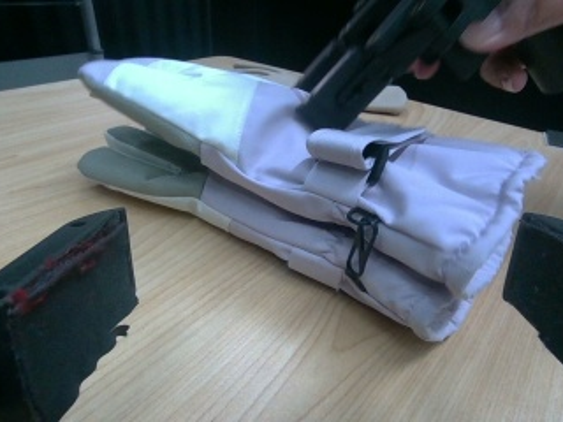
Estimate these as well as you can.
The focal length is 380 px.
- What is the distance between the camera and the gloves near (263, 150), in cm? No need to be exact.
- 18 cm
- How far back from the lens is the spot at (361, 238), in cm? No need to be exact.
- 16 cm
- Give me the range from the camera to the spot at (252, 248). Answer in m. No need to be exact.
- 0.21 m
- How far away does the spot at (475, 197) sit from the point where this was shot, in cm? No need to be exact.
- 14 cm
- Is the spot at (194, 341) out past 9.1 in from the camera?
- no
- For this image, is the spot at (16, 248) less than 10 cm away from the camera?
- no
